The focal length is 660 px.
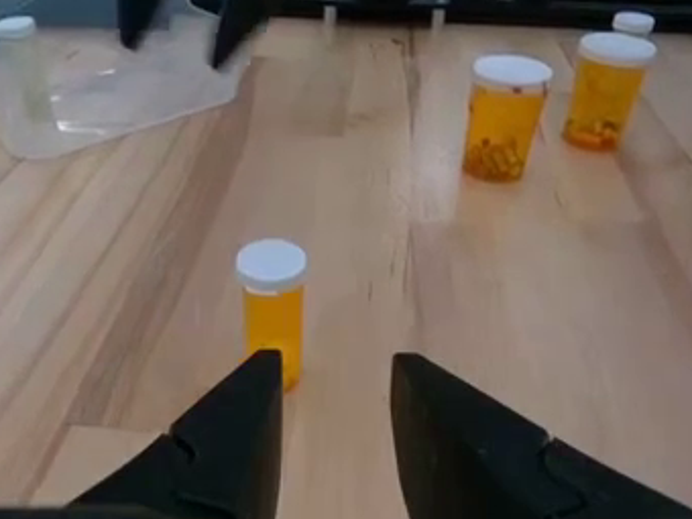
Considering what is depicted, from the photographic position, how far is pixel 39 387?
272mm

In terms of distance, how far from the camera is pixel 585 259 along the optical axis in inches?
14.43

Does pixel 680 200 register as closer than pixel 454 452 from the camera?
No

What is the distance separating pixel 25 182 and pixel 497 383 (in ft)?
1.022

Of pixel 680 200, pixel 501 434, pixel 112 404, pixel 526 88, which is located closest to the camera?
pixel 501 434

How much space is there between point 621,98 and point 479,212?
138 millimetres

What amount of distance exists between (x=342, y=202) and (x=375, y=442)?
0.177 metres

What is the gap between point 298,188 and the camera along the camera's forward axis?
1.356 feet

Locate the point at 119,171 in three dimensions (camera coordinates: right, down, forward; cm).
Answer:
(-14.9, -5.7, 42.0)

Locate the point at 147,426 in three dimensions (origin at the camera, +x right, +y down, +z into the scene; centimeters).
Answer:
(-8.1, 6.8, 26.0)

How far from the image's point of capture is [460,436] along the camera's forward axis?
76 millimetres

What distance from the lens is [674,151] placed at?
47.3cm

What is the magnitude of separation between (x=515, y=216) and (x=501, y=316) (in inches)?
3.62

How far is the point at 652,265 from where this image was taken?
366 mm

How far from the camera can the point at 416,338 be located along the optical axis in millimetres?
311

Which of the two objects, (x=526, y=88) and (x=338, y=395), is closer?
(x=338, y=395)

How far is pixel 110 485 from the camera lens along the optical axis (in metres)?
0.062
